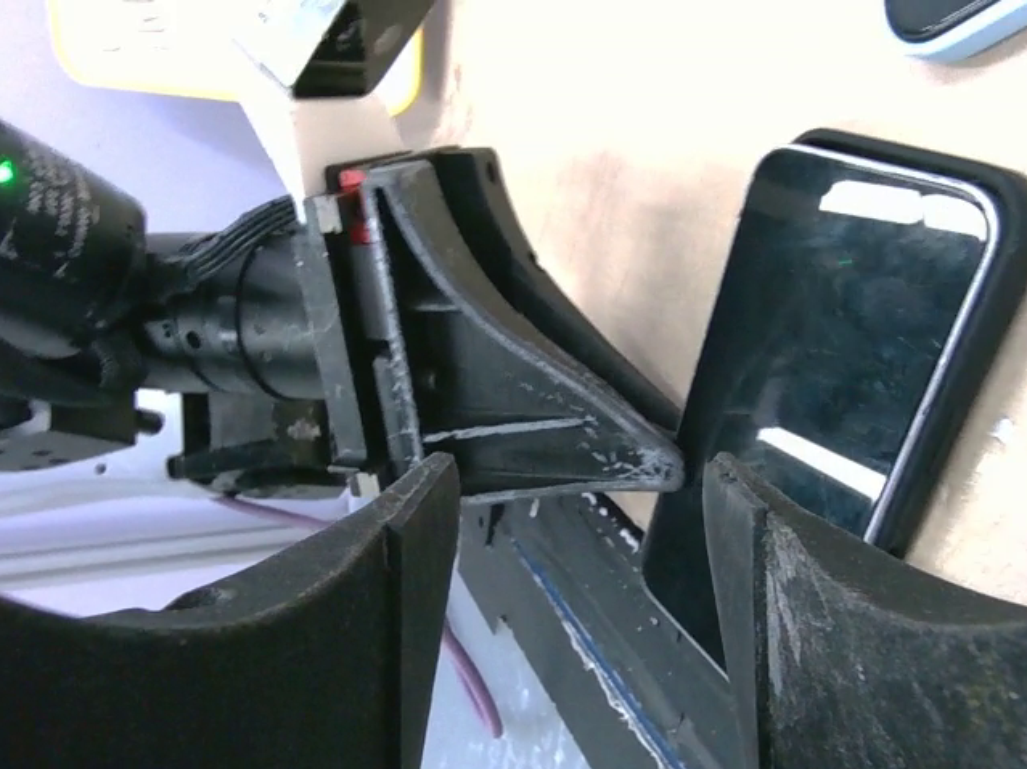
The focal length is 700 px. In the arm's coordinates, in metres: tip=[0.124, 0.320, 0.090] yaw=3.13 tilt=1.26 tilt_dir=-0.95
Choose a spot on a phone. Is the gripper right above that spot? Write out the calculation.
Phone: pixel (889, 231)
Where the gripper would land: (804, 452)
Offset right in the image: about 0.024 m
Offset up in the image: about 0.052 m
Image right, in the arm's axes = (cos(yaw), sin(yaw)) = (cos(3.13), sin(3.13)) = (-1.000, 0.012)
Image up, in the arm's axes = (-sin(yaw), cos(yaw)) = (-0.012, -1.000)
Move = offset right * image right + offset up * image up = 0.024 * (-1.000, 0.012) + 0.052 * (-0.012, -1.000) = (-0.025, -0.052) m
Target = tip + move = (0.124, 0.320) + (-0.025, -0.052) = (0.099, 0.268) m
Length of the move = sqrt((-0.025)^2 + (-0.052)^2) = 0.058 m
Lined up (within 0.02 m)? 0.058 >= 0.02, so no
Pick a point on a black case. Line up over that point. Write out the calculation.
Black case: pixel (677, 573)
Where the gripper would land: (804, 452)
Offset right in the image: about -0.059 m
Offset up in the image: about -0.047 m
Image right, in the arm's axes = (cos(yaw), sin(yaw)) = (cos(3.13), sin(3.13)) = (-1.000, 0.012)
Image up, in the arm's axes = (-sin(yaw), cos(yaw)) = (-0.012, -1.000)
Move = offset right * image right + offset up * image up = -0.059 * (-1.000, 0.012) + (-0.047) * (-0.012, -1.000) = (0.060, 0.046) m
Target = tip + move = (0.124, 0.320) + (0.060, 0.046) = (0.184, 0.366) m
Length of the move = sqrt(0.060^2 + 0.046^2) = 0.076 m
Already lined up (within 0.02 m)? 0.076 >= 0.02, so no
